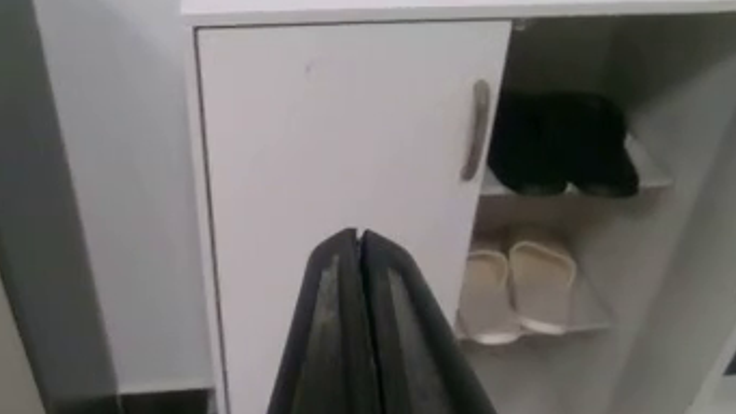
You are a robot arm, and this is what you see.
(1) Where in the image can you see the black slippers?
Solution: <564, 141>
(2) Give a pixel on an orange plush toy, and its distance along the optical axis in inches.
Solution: There isn't an orange plush toy in this view.
